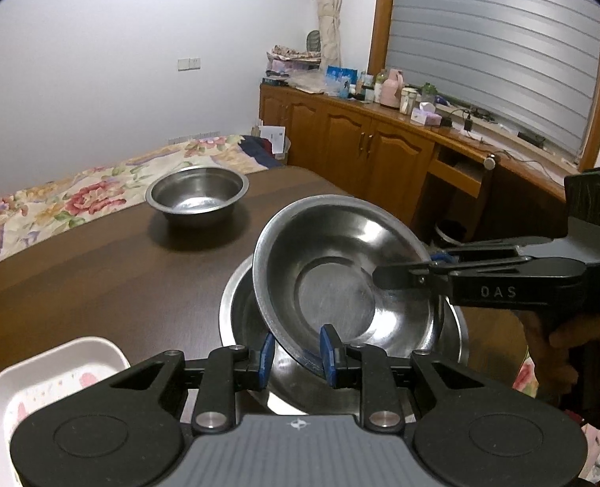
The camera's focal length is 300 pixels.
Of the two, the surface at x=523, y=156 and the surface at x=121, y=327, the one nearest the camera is the surface at x=121, y=327.
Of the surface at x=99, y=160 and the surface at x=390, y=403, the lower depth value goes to the surface at x=390, y=403.
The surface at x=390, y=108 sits 153 centimeters from the camera.
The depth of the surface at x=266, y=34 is 189 centimeters.
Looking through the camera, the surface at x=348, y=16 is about 167 centimeters away.
